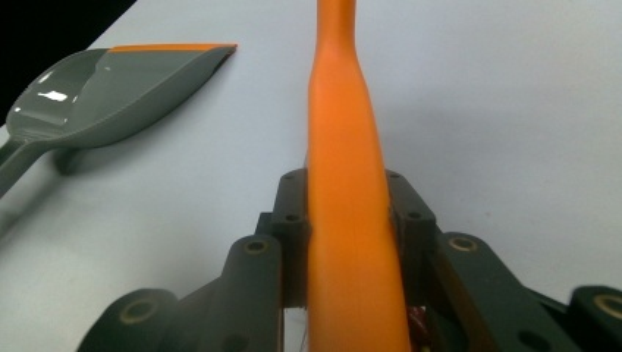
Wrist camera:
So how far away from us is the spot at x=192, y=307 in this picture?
62 mm
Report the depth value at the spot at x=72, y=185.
238 mm
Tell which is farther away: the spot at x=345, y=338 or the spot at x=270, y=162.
the spot at x=270, y=162
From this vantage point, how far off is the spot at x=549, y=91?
159 mm
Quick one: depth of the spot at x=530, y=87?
164 mm
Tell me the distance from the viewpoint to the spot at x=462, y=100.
172 mm
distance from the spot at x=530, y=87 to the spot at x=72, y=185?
307 mm
